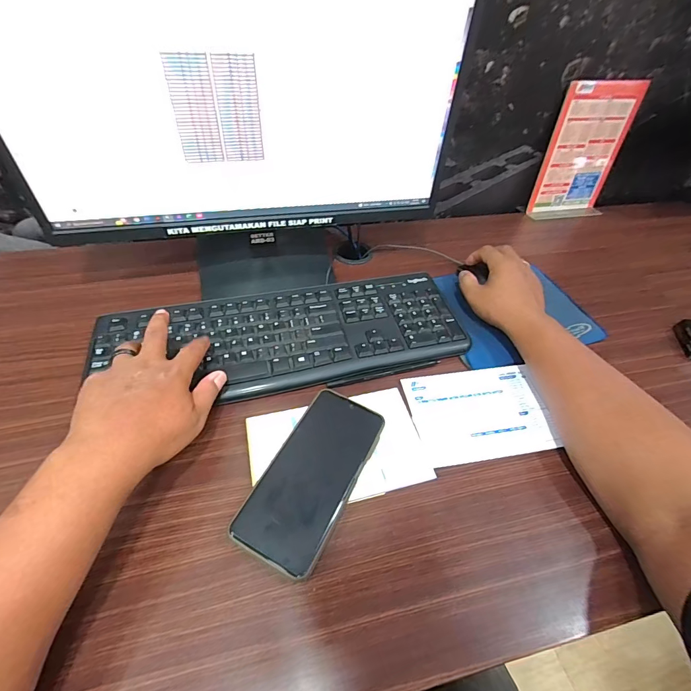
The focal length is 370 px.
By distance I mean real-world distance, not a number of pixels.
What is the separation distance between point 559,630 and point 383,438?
19.9cm

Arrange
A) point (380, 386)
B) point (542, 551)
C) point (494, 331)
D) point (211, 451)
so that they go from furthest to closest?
point (494, 331) > point (380, 386) > point (211, 451) > point (542, 551)

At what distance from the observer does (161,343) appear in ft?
1.175

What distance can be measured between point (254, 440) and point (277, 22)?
473 mm

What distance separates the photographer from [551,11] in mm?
510

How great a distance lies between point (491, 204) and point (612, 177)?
1.114 ft

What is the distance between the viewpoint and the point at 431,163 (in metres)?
0.499

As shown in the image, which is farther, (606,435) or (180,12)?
(180,12)

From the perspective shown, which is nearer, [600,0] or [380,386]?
[380,386]

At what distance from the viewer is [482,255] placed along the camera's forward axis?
1.670 ft

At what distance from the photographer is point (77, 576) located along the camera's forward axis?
24.1cm

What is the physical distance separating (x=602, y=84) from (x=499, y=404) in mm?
570

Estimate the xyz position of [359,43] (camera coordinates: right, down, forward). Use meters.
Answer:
(0.016, -0.363, 0.446)

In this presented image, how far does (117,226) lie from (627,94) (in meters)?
0.810

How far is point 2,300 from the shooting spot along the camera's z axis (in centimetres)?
49.0

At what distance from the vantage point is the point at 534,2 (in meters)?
0.498

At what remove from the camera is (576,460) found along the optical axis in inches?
14.20

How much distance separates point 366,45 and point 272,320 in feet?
1.144

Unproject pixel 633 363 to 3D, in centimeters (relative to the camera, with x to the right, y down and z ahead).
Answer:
(41.6, 2.6, 53.7)

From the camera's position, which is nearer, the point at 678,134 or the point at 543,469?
the point at 543,469

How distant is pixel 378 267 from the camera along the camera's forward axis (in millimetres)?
594

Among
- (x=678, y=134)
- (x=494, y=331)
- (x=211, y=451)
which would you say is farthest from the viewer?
(x=678, y=134)

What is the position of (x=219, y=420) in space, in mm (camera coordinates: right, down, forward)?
(-132, 79, 390)
